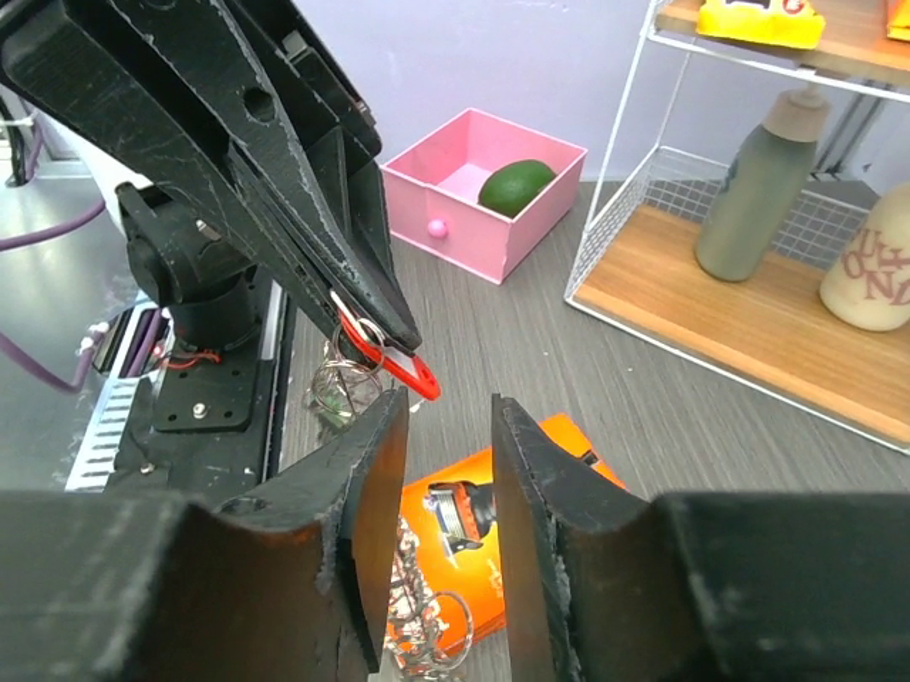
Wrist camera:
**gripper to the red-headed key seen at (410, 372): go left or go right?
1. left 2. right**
1

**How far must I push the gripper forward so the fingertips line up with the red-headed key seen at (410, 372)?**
21 millimeters

